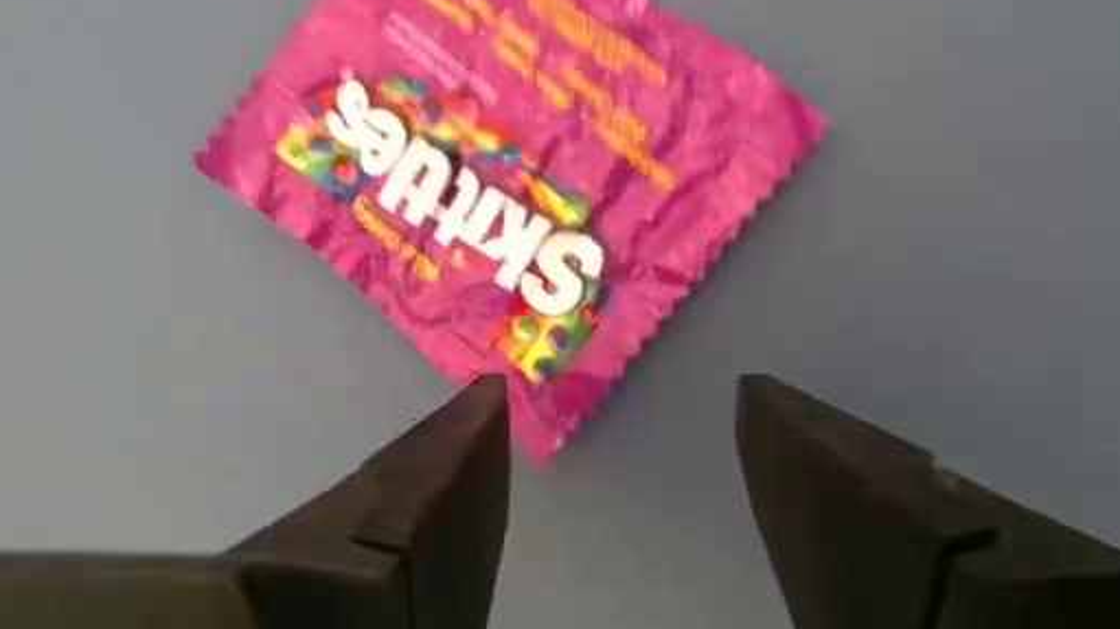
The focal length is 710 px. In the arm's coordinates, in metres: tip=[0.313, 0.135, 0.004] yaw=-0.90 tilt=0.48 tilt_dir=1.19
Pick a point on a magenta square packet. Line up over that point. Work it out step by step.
Magenta square packet: at (520, 147)
Going straight down, the gripper lands at: (639, 412)
Gap right in the image: about -0.020 m
Gap up in the image: about 0.047 m
Image right, in the arm's axes = (cos(yaw), sin(yaw)) = (cos(-0.90), sin(-0.90)) = (0.622, -0.783)
Image up, in the arm's axes = (-sin(yaw), cos(yaw)) = (0.783, 0.622)
Move = gap right * image right + gap up * image up = -0.020 * (0.622, -0.783) + 0.047 * (0.783, 0.622) = (0.024, 0.045) m
Target = tip + move = (0.313, 0.135) + (0.024, 0.045) = (0.337, 0.180) m
Distance to move = sqrt(0.024^2 + 0.045^2) = 0.051 m
Lined up already (within 0.02 m)? 0.051 >= 0.02, so no
